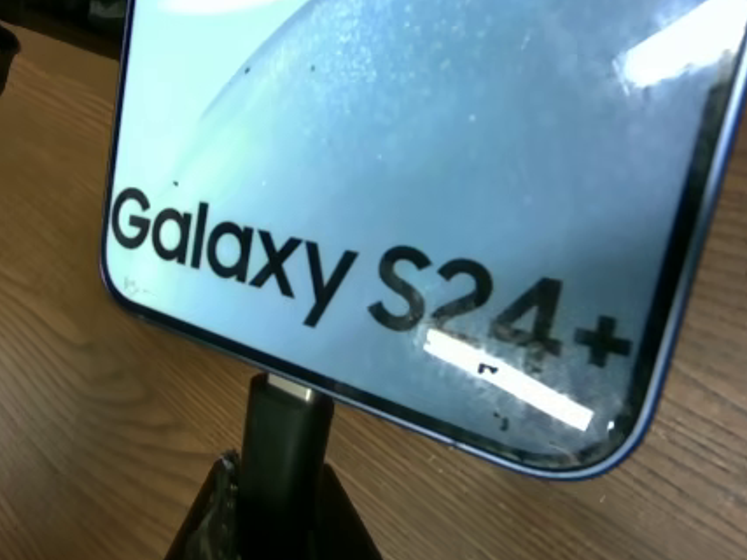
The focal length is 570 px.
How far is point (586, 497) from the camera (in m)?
0.240
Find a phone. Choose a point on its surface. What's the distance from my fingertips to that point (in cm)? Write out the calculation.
Where the fingertips would meet: at (291, 491), depth ≈ 9.5 cm
Phone: at (420, 147), depth ≈ 6.1 cm
Forward = object depth - fingertip depth = 6.1 - 9.5 = -3.4 cm
Right of the fingertips ≈ 1.4 cm
Down from the fingertips ≈ -4.9 cm
Straight-line distance = √(forward² + right² + down²) = √((-3.4)² + 1.4² + (-4.9)²) = 6.1 cm
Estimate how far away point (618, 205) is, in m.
0.052
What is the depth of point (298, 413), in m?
0.074
